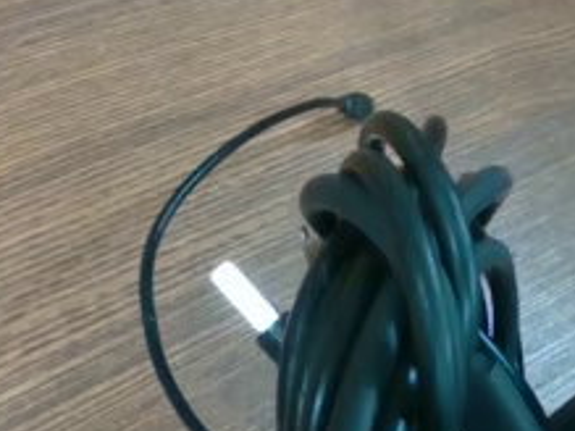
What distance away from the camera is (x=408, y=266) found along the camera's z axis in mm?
85

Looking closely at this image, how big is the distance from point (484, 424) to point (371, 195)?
6.3 centimetres

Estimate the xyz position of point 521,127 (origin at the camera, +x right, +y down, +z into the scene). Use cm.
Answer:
(10.1, -3.8, 36.8)

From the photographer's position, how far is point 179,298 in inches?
11.24

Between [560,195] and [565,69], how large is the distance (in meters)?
0.069

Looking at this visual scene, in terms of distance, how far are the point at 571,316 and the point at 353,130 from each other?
4.50 inches

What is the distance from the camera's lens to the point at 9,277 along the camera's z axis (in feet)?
0.891

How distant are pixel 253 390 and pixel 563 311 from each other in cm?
13.4

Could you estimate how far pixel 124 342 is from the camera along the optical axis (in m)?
0.273

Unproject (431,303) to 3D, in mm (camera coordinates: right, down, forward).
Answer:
(14, 9, 83)

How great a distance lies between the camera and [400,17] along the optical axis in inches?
14.68

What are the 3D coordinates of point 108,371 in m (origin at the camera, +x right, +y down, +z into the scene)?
(-0.056, 0.049, 0.267)

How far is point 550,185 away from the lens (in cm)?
35.9

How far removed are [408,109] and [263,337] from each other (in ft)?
0.397

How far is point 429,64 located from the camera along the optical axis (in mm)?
367

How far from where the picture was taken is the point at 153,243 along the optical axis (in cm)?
29.0

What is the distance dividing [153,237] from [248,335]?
46 millimetres

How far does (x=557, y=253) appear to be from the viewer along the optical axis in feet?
1.130
